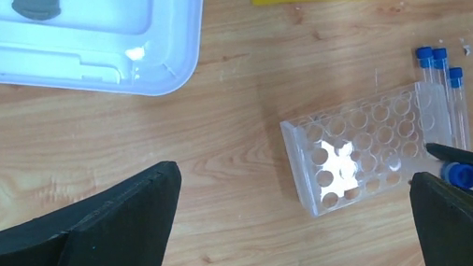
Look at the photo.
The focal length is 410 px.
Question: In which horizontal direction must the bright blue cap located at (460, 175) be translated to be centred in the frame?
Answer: left

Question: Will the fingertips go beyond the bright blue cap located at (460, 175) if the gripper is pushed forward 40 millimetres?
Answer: yes

